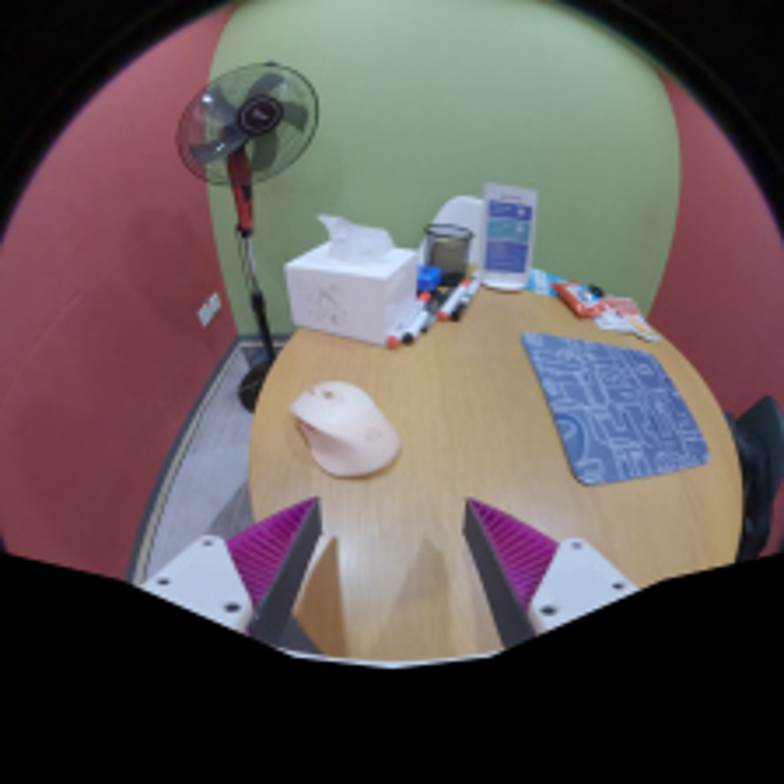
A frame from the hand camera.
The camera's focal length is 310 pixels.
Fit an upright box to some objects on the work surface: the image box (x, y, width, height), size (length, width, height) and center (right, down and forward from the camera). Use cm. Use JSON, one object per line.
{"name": "beige computer mouse", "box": [290, 382, 109, 94], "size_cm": [8.5, 6.1, 4.6], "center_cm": [-4.1, 3.5, 25.6]}

